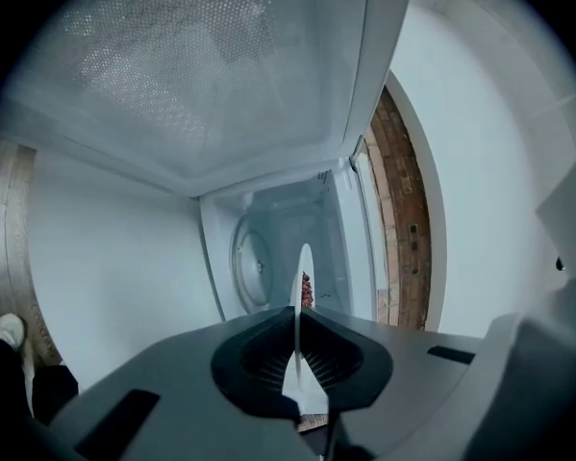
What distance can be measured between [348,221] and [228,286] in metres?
0.20

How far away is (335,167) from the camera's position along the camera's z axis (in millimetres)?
172

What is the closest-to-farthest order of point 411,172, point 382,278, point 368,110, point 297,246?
1. point 368,110
2. point 382,278
3. point 297,246
4. point 411,172

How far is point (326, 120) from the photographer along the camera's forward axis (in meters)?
0.10

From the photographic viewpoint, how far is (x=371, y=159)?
0.53 m

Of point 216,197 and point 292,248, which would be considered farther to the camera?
point 292,248

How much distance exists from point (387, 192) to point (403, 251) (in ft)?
0.87

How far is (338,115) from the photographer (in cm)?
9.5

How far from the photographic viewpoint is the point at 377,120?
1.689 feet

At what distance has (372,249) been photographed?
0.552 ft

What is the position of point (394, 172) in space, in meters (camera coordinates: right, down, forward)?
(0.456, -0.251, 0.513)

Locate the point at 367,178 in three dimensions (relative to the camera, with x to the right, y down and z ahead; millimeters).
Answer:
(103, -68, 168)

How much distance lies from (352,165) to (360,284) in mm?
156

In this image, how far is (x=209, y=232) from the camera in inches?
8.27

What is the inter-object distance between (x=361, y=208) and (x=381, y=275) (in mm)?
94

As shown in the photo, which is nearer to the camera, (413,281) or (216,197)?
(216,197)

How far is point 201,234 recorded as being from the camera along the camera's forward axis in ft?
0.73

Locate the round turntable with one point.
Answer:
(252, 268)
